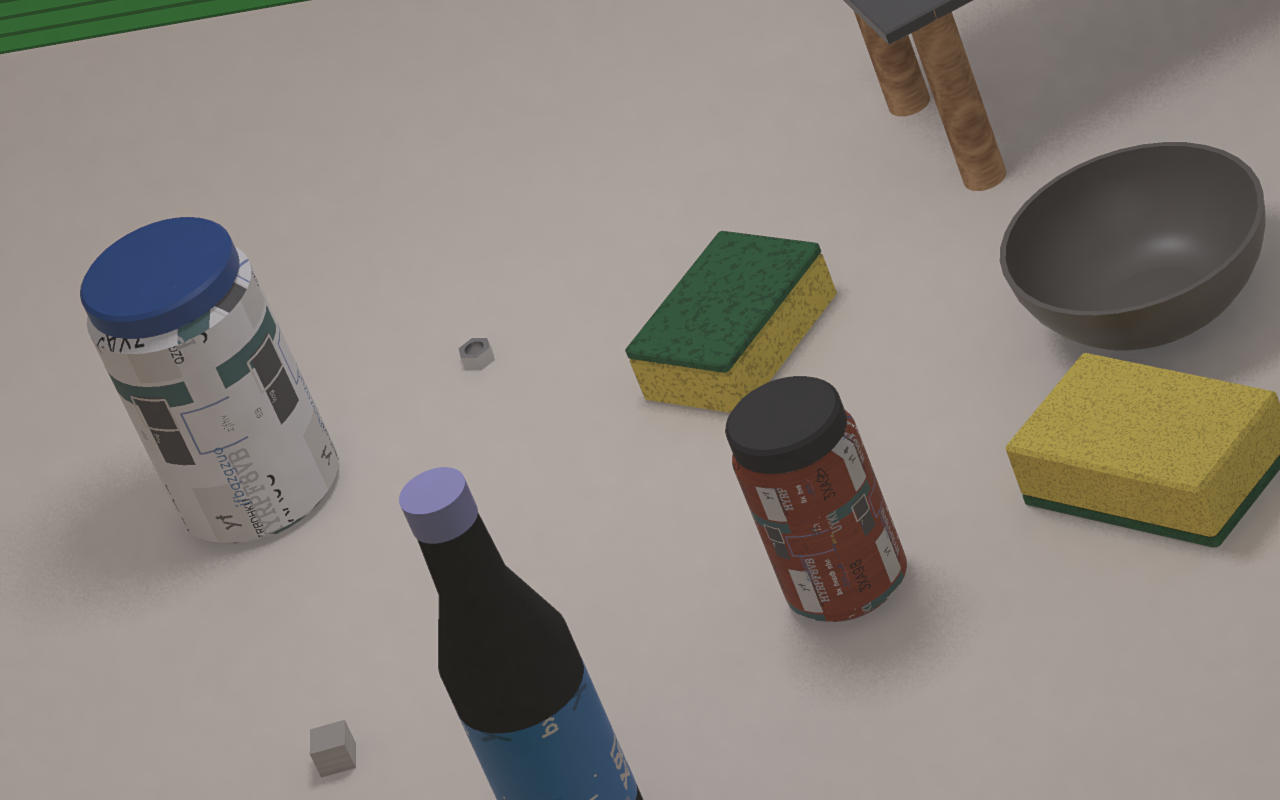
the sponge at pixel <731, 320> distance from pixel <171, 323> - 28 cm
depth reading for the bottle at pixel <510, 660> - 219 cm
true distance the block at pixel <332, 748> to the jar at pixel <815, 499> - 27 cm
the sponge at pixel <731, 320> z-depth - 253 cm
